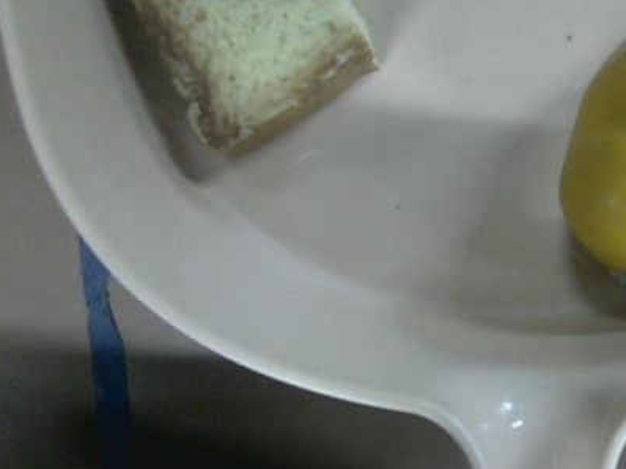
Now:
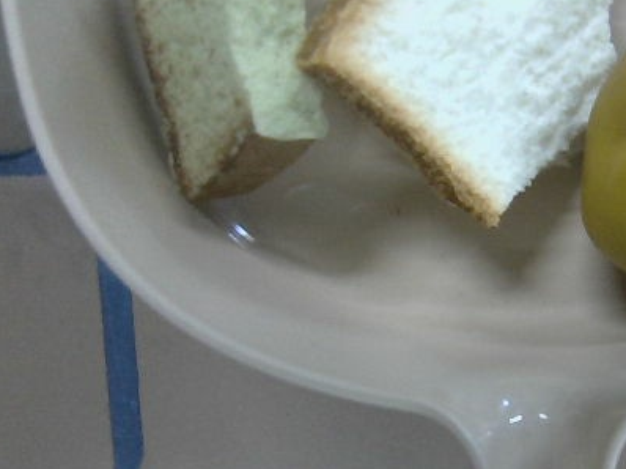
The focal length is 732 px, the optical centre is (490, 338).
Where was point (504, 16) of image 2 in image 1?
out of view
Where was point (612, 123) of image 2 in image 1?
moved
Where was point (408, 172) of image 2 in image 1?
out of view
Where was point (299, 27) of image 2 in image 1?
out of view
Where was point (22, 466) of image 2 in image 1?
out of view
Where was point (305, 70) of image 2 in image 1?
out of view
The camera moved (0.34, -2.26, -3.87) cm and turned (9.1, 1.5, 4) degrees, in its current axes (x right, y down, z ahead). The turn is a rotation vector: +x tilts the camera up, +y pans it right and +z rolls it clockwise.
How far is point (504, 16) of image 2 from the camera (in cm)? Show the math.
In image 1: out of view, so can't triangulate
Estimated depth ~ 16.6 cm
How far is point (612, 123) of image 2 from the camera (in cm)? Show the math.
In image 1: it moved, so can't triangulate
Estimated depth ~ 16.3 cm
